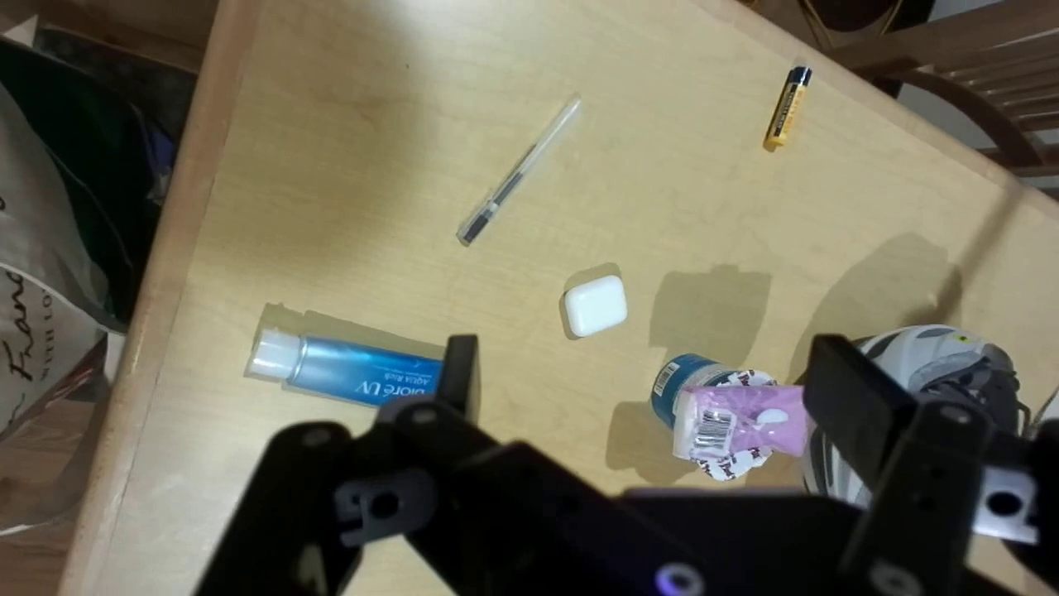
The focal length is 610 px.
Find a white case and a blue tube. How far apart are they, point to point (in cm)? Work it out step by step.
White case: at (596, 305), depth ≈ 50.1 cm
Blue tube: at (355, 370), depth ≈ 43.6 cm
Gap across the image ≈ 18.6 cm
Depth gap = 50.1 - 43.6 = 6.5 cm
Total distance = sqrt(gap across the image^2 + depth gap^2) = sqrt(18.6^2 + 6.5^2) = 19.7 cm
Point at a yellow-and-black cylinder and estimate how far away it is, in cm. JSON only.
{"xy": [786, 110], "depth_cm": 53.0}
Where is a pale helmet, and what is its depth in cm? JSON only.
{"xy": [939, 365], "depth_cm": 53.0}
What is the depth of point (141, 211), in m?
0.558
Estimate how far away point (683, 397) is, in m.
0.464
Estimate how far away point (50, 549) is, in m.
1.080
